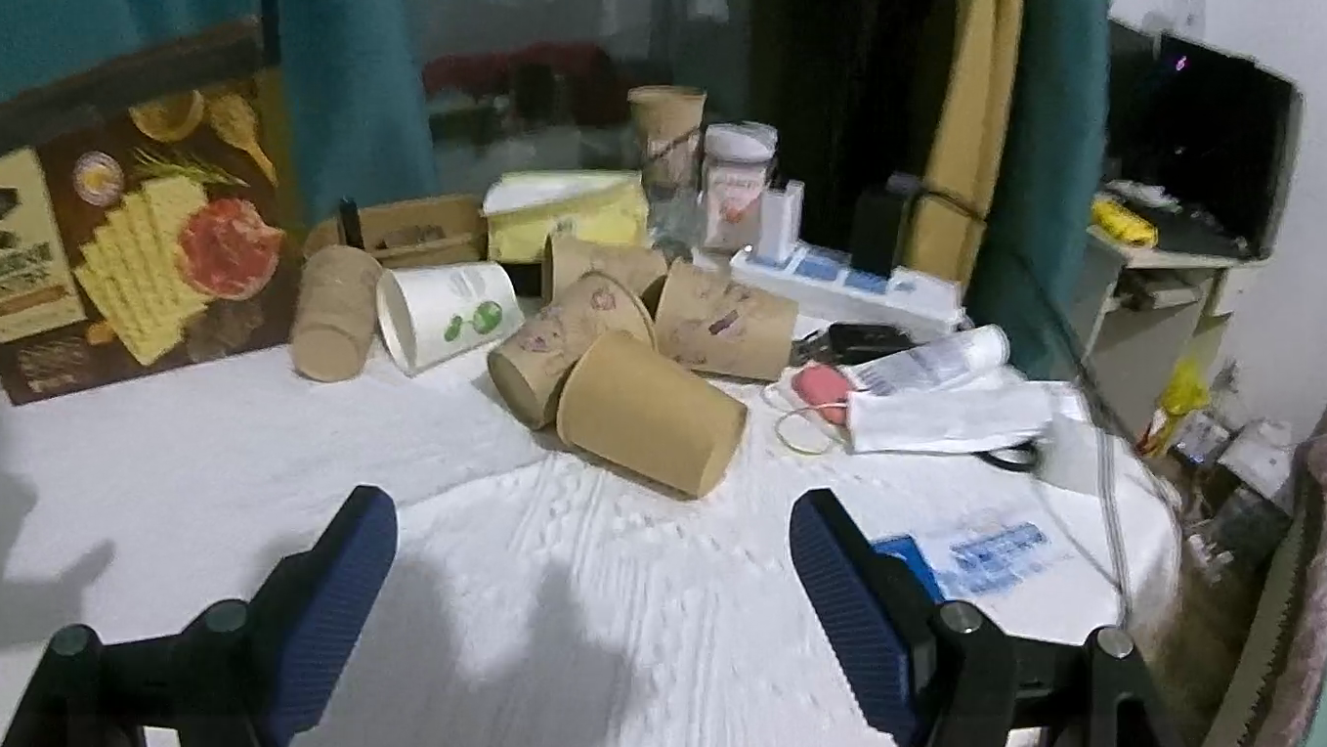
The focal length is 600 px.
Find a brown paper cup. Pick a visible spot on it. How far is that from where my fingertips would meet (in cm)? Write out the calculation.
Where the fingertips would meet: at (594, 494), depth ≈ 12.9 cm
Brown paper cup: at (642, 415), depth ≈ 30.0 cm
Forward = object depth - fingertip depth = 30.0 - 12.9 = 17.1 cm
Right of the fingertips ≈ 2.6 cm
Down from the fingertips ≈ 0.7 cm
Distance = √(forward² + right² + down²) = √(17.1² + 2.6² + 0.7²) = 17.3 cm
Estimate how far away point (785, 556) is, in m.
0.272
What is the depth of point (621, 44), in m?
1.070
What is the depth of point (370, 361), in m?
0.437
